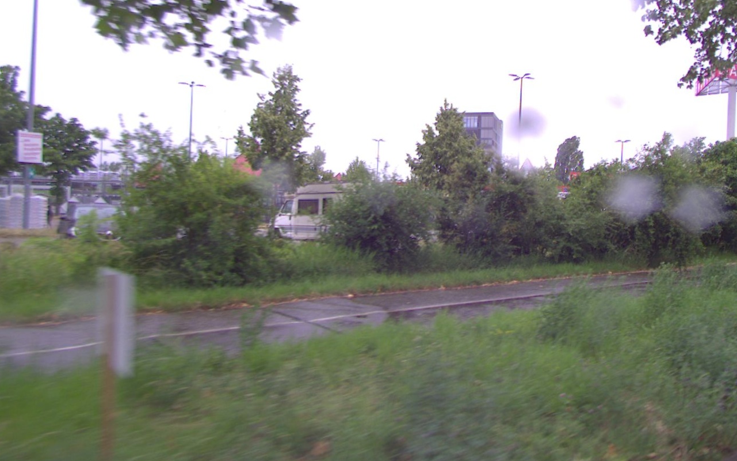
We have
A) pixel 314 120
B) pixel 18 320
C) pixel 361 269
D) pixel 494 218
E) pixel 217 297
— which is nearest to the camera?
pixel 18 320

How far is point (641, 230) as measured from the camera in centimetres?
1674

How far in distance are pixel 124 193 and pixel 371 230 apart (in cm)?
521

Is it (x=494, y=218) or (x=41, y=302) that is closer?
(x=41, y=302)

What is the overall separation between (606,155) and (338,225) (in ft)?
36.0

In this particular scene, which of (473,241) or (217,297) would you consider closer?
(217,297)

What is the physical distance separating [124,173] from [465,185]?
8.25 metres

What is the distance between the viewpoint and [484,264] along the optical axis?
14.2 m

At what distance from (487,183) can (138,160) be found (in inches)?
322

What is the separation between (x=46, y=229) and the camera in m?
11.0

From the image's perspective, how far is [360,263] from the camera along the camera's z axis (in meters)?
12.7

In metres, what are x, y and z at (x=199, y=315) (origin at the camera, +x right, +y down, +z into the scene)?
(-2.45, 1.20, 8.75)

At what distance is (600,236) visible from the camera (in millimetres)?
16482

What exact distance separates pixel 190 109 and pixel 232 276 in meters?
47.3

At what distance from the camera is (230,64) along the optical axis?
4729 millimetres

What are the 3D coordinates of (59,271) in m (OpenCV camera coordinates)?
(-4.95, 0.63, 9.90)

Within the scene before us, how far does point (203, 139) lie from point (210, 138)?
1.57ft

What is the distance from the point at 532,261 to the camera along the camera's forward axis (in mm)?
15594

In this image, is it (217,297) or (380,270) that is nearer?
(217,297)

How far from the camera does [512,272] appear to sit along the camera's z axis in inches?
536

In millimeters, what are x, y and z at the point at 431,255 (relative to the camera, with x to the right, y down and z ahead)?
(1569, 601, 14072)

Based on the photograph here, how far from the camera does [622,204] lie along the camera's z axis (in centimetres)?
1693

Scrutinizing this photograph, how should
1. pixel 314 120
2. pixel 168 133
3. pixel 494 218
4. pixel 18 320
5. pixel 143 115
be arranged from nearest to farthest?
pixel 18 320 < pixel 168 133 < pixel 143 115 < pixel 494 218 < pixel 314 120
